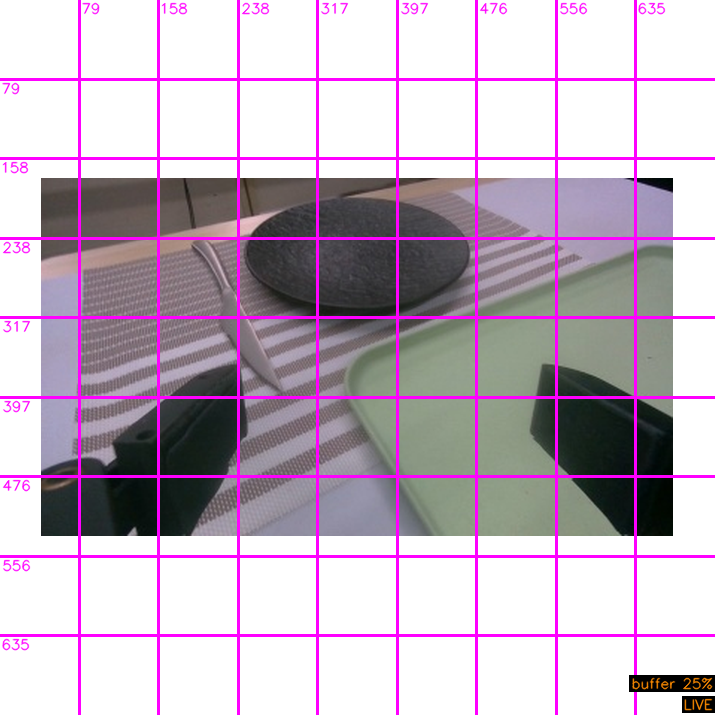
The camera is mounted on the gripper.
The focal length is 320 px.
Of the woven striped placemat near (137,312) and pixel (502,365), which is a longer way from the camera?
The woven striped placemat near (137,312).

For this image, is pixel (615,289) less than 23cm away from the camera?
No.

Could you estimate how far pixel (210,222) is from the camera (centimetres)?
120.8cm.

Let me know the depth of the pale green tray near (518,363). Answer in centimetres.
22.8cm.

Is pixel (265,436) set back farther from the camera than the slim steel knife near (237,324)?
No.

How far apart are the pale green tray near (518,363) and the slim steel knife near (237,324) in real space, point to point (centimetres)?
21.3cm.

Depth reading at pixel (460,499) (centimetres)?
16.7cm.

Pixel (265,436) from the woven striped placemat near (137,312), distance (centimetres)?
17.1cm.

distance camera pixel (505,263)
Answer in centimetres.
32.2cm.

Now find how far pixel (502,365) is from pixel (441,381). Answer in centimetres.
4.9cm.

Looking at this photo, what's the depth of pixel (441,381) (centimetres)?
21.6cm.

